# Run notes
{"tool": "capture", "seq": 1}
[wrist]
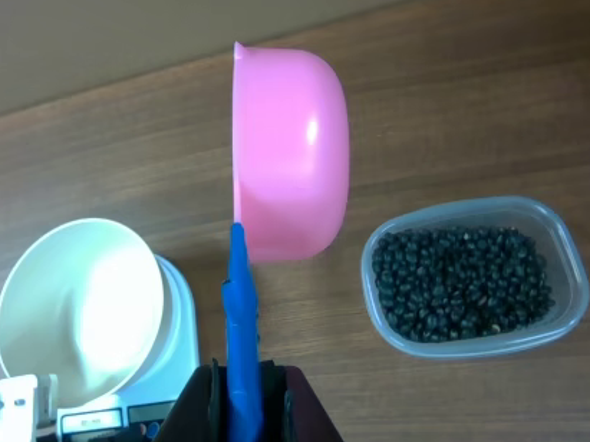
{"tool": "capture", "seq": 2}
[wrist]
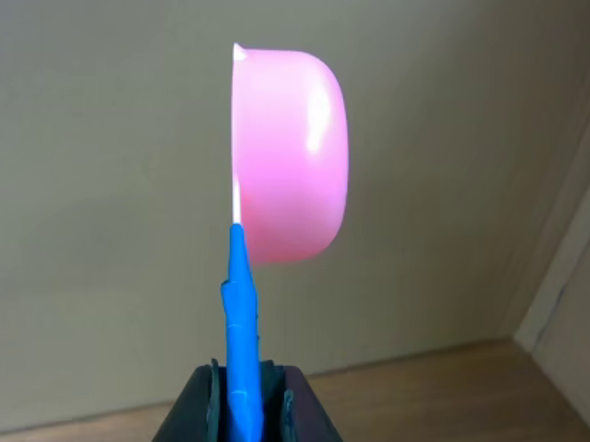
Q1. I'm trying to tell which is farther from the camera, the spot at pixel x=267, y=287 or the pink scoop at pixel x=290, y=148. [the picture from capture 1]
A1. The spot at pixel x=267, y=287.

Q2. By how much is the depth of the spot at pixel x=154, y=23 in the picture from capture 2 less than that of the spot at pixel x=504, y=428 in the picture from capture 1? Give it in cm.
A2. 7.9 cm.

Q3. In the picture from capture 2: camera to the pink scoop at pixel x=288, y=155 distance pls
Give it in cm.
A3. 13.1 cm.

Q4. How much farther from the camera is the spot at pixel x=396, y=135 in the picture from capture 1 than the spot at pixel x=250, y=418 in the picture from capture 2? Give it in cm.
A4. 43.9 cm.

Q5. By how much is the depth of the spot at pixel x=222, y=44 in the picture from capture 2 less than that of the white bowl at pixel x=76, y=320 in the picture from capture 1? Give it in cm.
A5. 10.9 cm.

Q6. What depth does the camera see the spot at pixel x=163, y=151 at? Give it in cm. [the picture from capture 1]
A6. 55.7 cm.

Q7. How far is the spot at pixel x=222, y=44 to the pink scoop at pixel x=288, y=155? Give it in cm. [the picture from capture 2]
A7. 25.3 cm.

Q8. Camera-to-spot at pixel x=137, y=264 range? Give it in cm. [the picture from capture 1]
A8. 45.7 cm.

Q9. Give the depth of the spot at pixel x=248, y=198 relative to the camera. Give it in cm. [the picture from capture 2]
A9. 13.2 cm.

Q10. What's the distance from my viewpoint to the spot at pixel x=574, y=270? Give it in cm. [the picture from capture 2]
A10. 59.6 cm.

